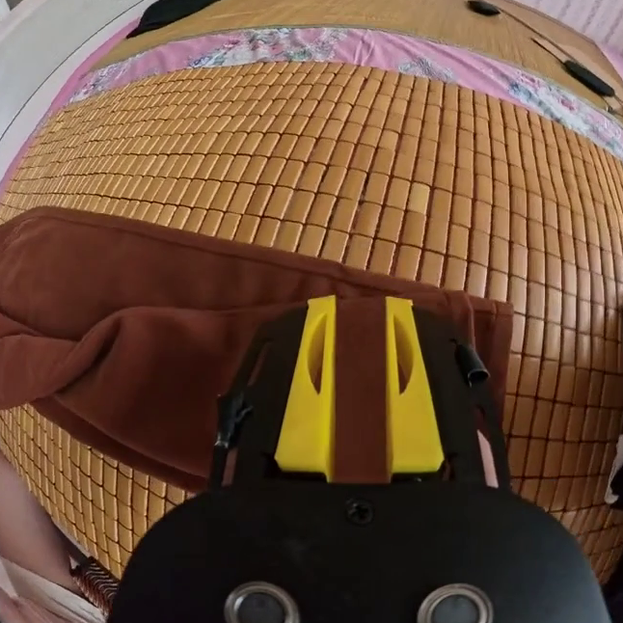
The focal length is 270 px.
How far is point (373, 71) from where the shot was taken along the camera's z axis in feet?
1.034

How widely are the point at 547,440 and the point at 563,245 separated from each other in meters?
0.220

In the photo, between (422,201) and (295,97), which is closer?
(422,201)

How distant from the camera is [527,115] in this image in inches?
10.30

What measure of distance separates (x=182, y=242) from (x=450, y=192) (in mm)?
300

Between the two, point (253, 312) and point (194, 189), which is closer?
point (253, 312)

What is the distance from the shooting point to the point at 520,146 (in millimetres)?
253

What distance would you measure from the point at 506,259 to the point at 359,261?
15.5cm

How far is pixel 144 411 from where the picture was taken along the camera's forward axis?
0.214 m

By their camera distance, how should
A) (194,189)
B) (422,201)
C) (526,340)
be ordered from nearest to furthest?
(526,340) → (422,201) → (194,189)

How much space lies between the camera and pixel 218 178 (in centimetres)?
29.9

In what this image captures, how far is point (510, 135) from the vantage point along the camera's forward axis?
10.05 inches

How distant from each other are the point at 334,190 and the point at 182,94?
392mm

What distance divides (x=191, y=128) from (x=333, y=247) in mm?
307

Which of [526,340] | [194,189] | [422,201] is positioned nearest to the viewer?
[526,340]

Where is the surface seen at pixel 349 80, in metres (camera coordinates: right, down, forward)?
(0.041, -0.346, 0.313)

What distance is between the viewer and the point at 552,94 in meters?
0.265

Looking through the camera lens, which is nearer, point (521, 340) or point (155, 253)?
point (521, 340)

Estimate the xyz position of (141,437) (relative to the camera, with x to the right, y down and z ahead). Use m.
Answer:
(-0.158, 0.112, 0.209)

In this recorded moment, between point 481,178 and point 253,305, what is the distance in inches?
11.34

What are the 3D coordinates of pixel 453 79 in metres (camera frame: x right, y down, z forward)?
(0.212, -0.378, 0.294)

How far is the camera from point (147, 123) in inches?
14.37

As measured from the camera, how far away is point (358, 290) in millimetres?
236
